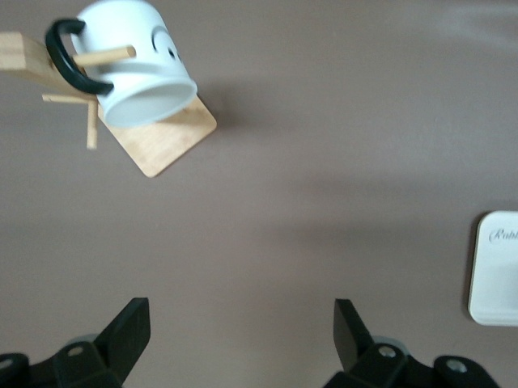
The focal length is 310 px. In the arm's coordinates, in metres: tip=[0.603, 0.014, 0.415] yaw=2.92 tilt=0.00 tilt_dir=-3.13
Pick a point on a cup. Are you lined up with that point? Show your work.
Cup: at (142, 89)
Spot straight below the gripper: (255, 211)
Error right in the image ≈ -0.092 m
Error up in the image ≈ 0.150 m
Image right, in the arm's axes = (cos(yaw), sin(yaw)) = (cos(2.92), sin(2.92)) = (-0.976, 0.220)
Image up, in the arm's axes = (-sin(yaw), cos(yaw)) = (-0.220, -0.976)
Move = error right · image right + error up · image up = -0.092 · (-0.976, 0.220) + 0.150 · (-0.220, -0.976) = (0.057, -0.167) m
New position = tip + move = (0.603, 0.014) + (0.057, -0.167) = (0.660, -0.153) m
Length of the move = √(0.057² + (-0.167)²) = 0.176 m
Lined up (within 0.02 m)? 0.176 ≥ 0.02, so no
